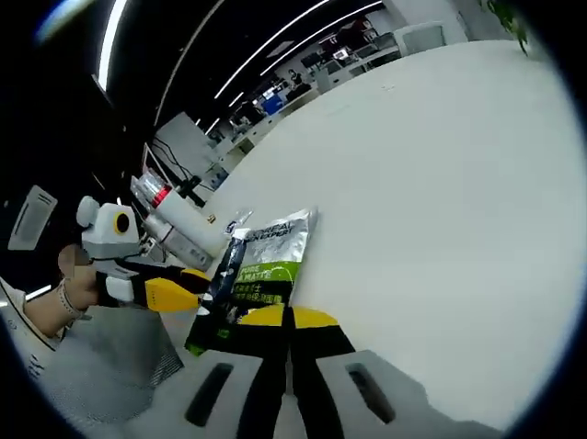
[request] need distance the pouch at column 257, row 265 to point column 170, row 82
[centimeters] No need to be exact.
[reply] 407
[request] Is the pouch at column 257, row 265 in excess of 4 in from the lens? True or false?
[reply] true
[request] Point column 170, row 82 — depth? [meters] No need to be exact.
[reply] 2.37
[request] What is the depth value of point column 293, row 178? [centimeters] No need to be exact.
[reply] 29
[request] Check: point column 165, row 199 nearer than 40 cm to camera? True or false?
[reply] true
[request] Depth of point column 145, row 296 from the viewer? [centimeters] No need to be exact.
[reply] 13
